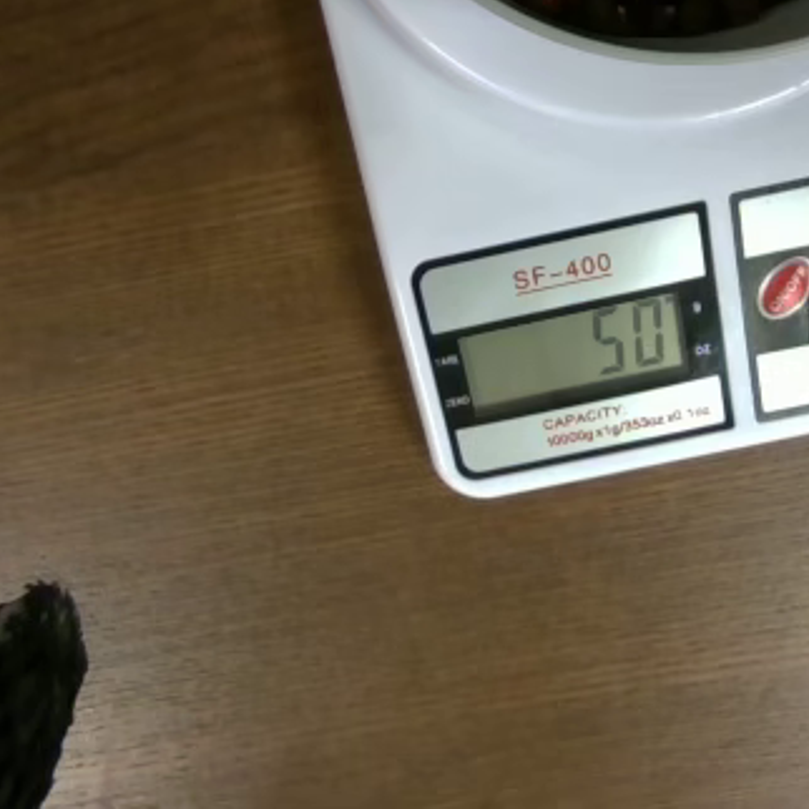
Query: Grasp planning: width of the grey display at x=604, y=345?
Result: 0.7 inches
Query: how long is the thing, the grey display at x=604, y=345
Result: Maybe 2.0 inches.
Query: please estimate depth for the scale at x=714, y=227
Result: That's 7.3 inches.
